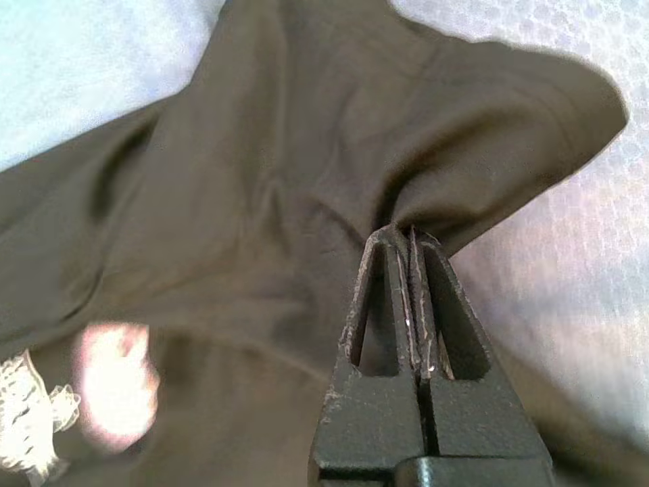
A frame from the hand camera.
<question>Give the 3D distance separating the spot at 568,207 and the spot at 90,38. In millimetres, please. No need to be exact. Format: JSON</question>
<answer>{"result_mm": 246}</answer>
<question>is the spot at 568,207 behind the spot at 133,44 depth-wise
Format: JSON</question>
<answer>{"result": false}</answer>
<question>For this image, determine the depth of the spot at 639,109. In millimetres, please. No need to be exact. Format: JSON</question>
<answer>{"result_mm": 167}</answer>
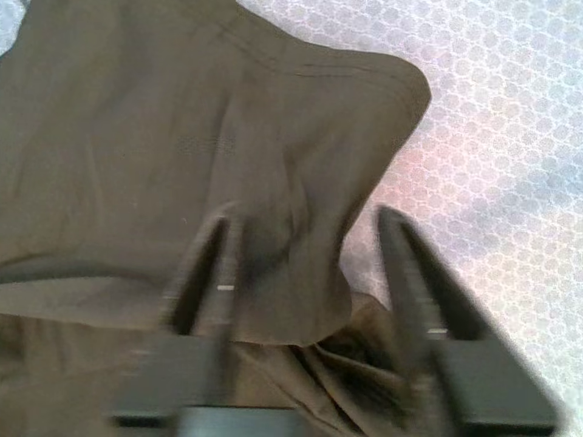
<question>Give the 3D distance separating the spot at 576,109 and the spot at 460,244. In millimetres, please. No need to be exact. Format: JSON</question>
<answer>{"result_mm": 75}</answer>
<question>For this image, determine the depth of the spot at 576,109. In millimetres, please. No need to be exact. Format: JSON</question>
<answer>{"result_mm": 172}</answer>
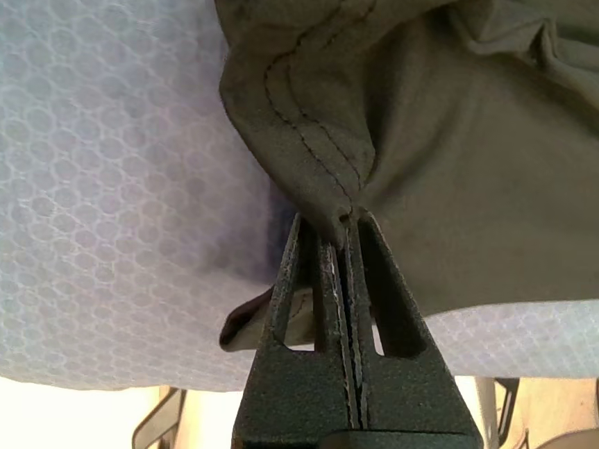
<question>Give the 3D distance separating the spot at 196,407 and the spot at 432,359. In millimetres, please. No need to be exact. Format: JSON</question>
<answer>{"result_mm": 545}</answer>
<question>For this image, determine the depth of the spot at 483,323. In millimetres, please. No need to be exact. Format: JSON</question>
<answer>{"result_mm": 206}</answer>
